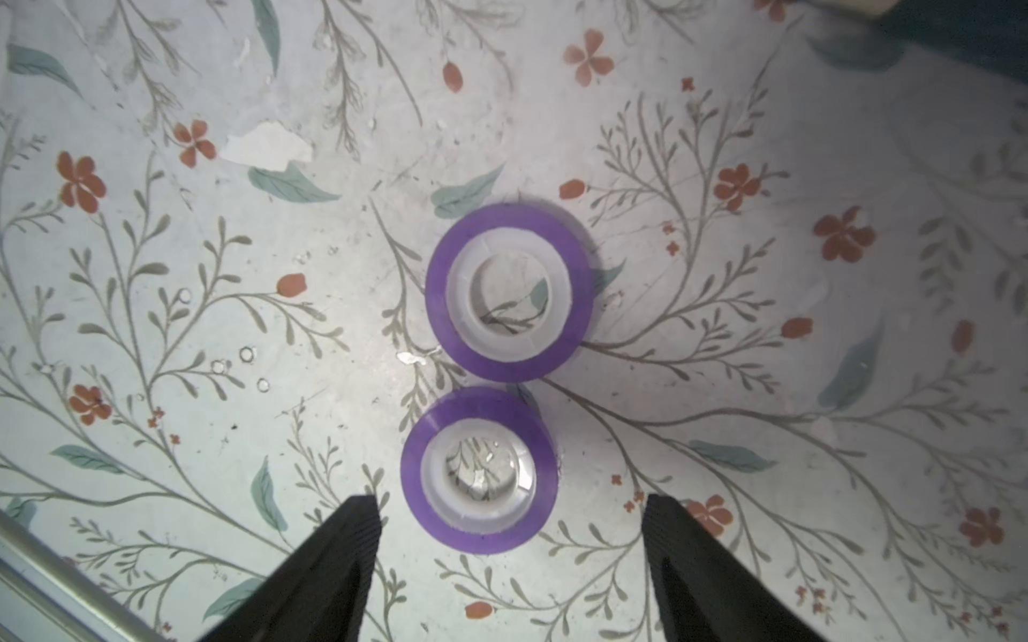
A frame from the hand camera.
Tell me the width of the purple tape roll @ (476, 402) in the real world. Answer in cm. 5.6 centimeters.
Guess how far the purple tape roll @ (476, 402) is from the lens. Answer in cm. 12.3 centimeters.
